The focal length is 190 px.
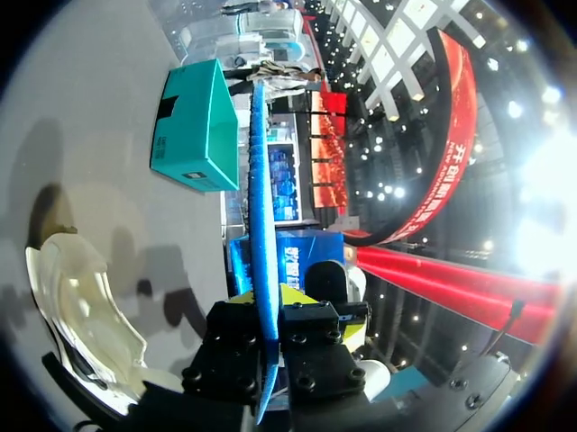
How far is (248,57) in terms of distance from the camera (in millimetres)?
3870

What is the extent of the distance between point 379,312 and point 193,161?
7.514m

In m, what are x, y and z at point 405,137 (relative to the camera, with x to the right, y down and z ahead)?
(3.607, -2.302, 4.422)

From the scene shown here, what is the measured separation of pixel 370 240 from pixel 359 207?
1.673m

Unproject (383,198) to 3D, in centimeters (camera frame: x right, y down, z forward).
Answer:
(327.4, -55.1, 556.3)

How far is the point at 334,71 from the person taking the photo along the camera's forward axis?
623.5 centimetres

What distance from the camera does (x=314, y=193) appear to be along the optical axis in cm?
673.7

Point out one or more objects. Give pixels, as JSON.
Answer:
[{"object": "insole", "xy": [261, 225]}]

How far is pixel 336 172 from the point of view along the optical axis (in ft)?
22.333

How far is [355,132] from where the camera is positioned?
648.9cm

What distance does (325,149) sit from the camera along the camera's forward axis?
6.727m

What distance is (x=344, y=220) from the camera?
6.687m

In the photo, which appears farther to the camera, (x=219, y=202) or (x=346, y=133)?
(x=346, y=133)

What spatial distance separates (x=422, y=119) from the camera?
3.638m

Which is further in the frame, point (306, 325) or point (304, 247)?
point (304, 247)

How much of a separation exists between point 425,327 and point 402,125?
599.6 centimetres

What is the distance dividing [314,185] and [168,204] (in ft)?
21.459

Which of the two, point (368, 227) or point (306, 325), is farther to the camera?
point (368, 227)
